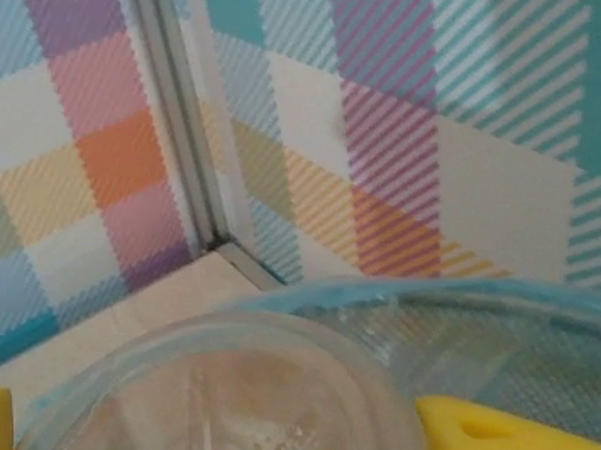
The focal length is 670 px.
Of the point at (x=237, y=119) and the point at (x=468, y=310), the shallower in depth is the point at (x=468, y=310).
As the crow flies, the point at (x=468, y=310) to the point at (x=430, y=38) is 19 cm.
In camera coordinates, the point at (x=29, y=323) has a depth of 70 cm.
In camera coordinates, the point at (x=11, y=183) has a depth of 62 cm.
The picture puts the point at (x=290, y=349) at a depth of 9 cm.
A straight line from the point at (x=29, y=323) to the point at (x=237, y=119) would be 33 cm long.
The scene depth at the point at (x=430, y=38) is 37 cm.
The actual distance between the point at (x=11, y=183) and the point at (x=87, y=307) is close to 18 cm.
